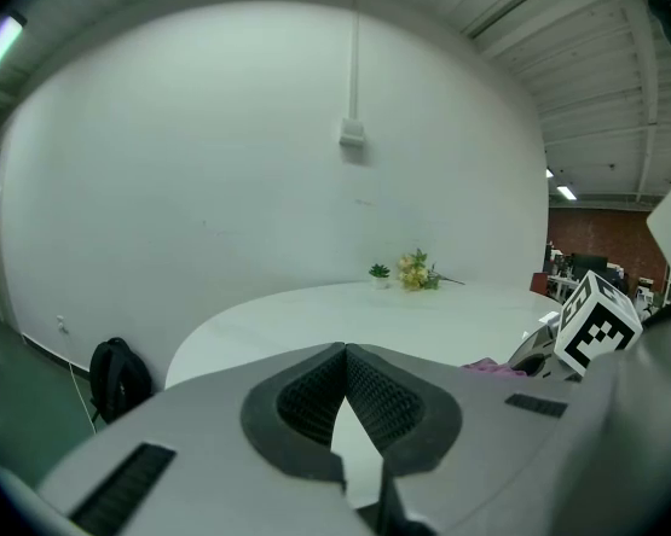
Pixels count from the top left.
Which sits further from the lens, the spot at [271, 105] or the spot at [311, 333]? the spot at [271, 105]
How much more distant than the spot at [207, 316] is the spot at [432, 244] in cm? 15 centimeters
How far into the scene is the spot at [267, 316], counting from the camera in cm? 42 centimeters
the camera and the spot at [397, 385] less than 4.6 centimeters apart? no
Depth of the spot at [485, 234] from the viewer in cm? 85 centimeters
